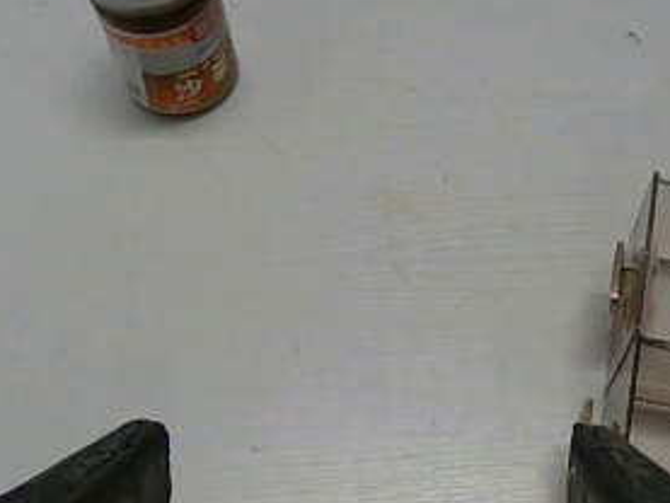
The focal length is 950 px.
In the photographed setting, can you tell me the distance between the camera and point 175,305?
467mm

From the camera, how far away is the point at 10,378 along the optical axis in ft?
1.49

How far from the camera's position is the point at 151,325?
1.518 feet

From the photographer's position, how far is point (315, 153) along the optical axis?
50.6 centimetres

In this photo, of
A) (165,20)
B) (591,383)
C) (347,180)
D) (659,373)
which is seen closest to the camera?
(659,373)

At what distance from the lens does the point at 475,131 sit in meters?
0.51

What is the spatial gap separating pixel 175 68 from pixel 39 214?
0.10m

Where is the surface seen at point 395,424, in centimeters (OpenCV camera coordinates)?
(2.8, 7.9, 42.7)

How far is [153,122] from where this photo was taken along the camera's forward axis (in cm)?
52.5

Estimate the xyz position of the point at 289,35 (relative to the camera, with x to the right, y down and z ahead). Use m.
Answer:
(-0.025, -0.120, 0.549)

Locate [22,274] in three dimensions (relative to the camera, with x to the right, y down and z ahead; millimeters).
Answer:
(-154, 12, 483)

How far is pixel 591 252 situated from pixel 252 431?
18.6 centimetres

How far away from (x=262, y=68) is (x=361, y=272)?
5.53 inches

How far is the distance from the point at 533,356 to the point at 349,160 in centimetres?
14.3

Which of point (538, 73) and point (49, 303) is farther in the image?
point (538, 73)

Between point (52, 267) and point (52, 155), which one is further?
point (52, 155)

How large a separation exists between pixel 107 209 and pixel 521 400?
0.23m

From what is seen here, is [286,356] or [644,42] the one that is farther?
[644,42]

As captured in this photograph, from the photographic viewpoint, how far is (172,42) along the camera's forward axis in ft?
1.56

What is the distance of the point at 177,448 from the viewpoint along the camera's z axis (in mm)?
430

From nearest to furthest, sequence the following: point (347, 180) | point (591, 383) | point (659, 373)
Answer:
1. point (659, 373)
2. point (591, 383)
3. point (347, 180)

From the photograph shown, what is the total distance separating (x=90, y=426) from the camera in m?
0.44

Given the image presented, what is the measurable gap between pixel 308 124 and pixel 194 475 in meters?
0.20
